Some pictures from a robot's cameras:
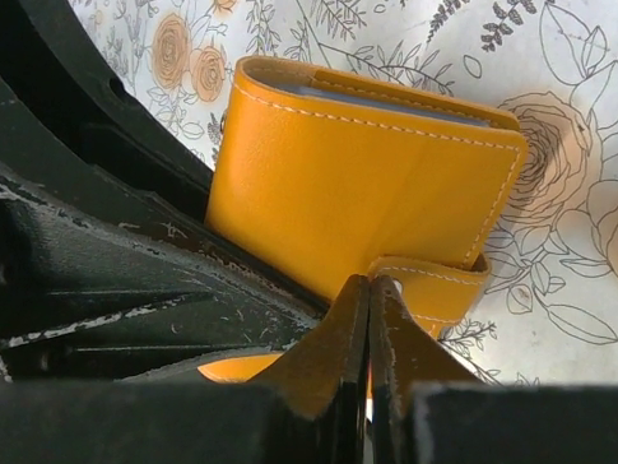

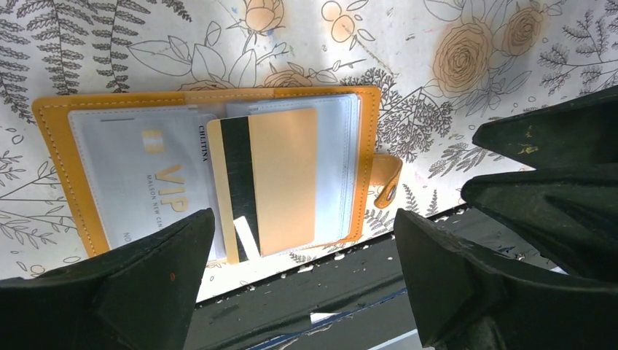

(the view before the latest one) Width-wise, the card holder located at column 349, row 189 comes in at 2.8 inches.
